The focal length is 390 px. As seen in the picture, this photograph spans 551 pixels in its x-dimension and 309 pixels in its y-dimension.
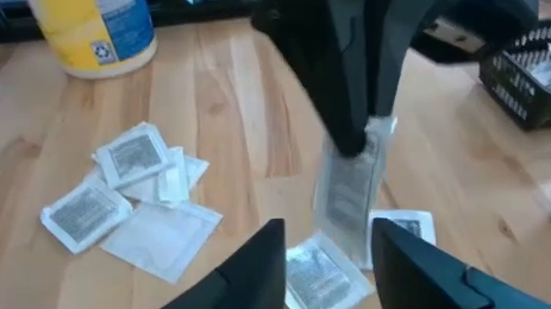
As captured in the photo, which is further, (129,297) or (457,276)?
(129,297)

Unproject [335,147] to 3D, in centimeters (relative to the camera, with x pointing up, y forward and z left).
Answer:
(0.2, 14.5, -2.2)

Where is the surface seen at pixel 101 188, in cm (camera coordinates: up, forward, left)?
(-2.7, 31.1, 13.5)

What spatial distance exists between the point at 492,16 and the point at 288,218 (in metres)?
0.178

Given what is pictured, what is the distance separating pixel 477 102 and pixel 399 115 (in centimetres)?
8.2

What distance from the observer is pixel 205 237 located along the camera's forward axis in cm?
27.4

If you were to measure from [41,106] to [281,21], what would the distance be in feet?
1.080

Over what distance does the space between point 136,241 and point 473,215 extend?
243 millimetres

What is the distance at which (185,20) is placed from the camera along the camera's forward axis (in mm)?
501

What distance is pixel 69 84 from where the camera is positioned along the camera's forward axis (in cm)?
41.9

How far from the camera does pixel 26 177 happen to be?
1.069ft

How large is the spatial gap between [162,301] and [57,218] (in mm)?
112

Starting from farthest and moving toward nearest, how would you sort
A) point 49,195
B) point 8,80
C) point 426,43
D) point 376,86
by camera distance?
point 8,80, point 49,195, point 426,43, point 376,86

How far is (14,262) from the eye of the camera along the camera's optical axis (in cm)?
26.9

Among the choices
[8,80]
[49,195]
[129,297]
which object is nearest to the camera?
[129,297]

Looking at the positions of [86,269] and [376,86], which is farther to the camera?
[86,269]

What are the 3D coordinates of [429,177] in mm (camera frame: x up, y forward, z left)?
(-18, 301, -122)

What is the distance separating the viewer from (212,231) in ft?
0.913

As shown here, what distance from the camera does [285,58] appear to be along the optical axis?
0.167m

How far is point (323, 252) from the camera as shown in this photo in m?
0.259

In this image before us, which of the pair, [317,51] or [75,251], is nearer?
[317,51]

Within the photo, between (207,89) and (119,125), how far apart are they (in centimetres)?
9.1

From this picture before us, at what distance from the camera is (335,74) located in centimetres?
14.0
